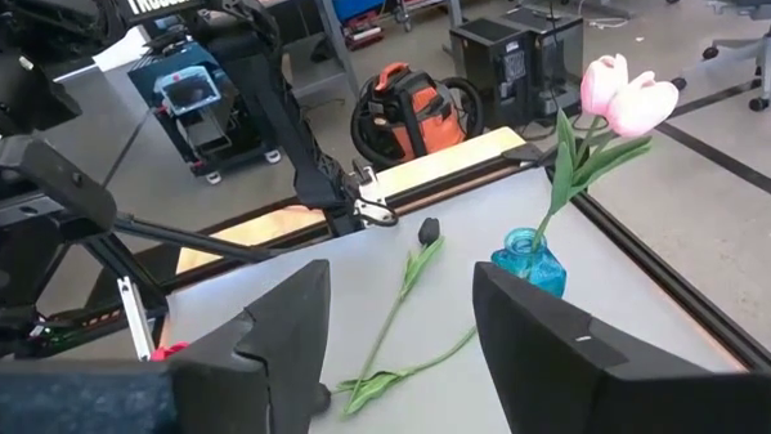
The green leaf seen at (563, 178) right of the gripper? Reply YES or NO.
YES
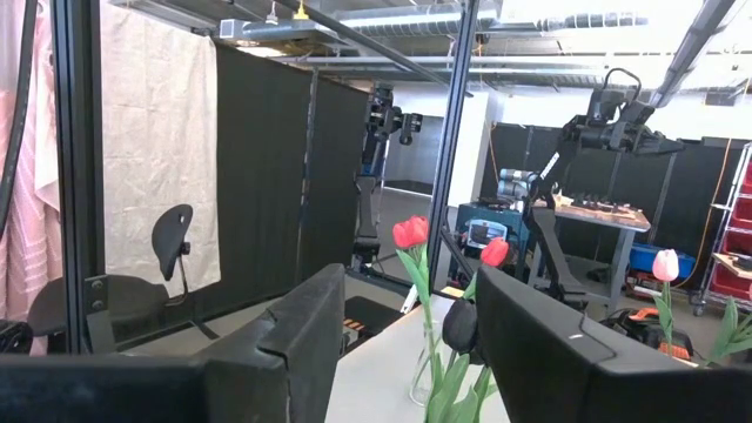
The leaf seen at (440, 404) right of the gripper? Reply YES or NO.
YES
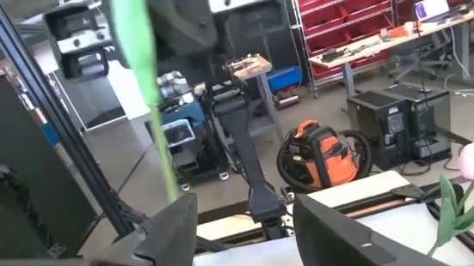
The stem seen at (473, 184) right of the gripper? Reply YES or NO.
YES
